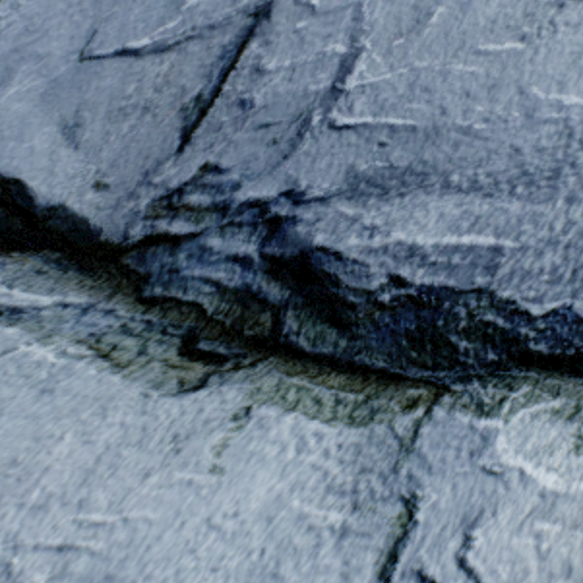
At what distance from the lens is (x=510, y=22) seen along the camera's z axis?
198 centimetres

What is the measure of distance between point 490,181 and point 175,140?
1277 mm

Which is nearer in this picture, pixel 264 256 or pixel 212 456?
pixel 212 456

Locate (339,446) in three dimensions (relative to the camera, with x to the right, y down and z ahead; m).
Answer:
(0.17, 0.45, 2.05)

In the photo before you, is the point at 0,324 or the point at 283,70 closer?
the point at 283,70

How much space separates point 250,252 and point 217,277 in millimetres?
152

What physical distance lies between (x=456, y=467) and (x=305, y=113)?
1.29m

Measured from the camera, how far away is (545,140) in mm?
1949

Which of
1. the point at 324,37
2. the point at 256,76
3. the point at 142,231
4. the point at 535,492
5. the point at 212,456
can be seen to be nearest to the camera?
the point at 535,492

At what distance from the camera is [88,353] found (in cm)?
234

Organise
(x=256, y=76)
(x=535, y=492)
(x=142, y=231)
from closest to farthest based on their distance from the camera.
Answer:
(x=535, y=492), (x=256, y=76), (x=142, y=231)

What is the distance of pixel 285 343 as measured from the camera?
232 centimetres

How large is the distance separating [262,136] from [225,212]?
0.31 meters

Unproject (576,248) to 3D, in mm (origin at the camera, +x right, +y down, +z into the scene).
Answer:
(915, -131, 1885)

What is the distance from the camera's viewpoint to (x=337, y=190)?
86.5 inches

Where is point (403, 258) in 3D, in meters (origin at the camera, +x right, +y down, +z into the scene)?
(0.38, -0.11, 2.05)

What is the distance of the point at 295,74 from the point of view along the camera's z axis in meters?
2.28

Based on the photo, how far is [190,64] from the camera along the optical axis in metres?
2.54

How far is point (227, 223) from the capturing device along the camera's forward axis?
2373 mm

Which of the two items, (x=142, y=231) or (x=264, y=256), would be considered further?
(x=142, y=231)

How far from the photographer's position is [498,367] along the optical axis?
2.06m

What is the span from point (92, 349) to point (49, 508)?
52cm

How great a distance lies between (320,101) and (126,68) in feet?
3.06
